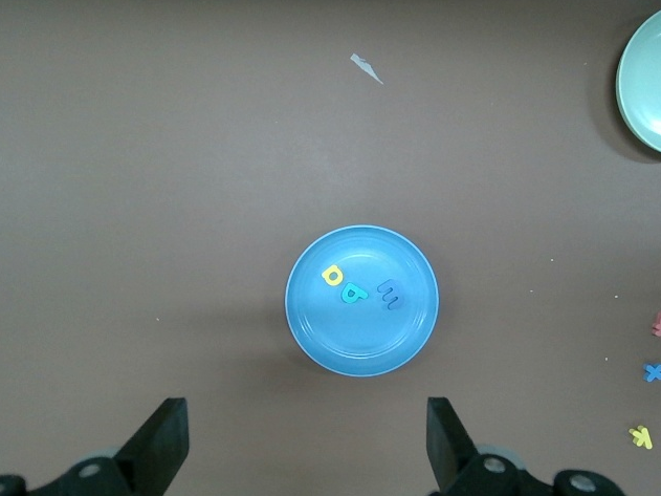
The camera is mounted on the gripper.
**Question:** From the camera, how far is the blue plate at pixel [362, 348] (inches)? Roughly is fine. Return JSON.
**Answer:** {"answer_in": 21}

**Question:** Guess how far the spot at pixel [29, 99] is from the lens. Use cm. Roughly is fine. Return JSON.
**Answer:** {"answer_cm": 52}

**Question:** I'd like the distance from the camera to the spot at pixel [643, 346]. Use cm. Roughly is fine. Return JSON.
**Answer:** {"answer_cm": 56}

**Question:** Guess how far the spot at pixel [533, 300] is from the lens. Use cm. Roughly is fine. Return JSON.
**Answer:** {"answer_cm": 55}

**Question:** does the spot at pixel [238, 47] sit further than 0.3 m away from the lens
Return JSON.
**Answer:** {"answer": true}

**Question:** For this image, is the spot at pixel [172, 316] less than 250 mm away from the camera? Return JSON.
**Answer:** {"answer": false}

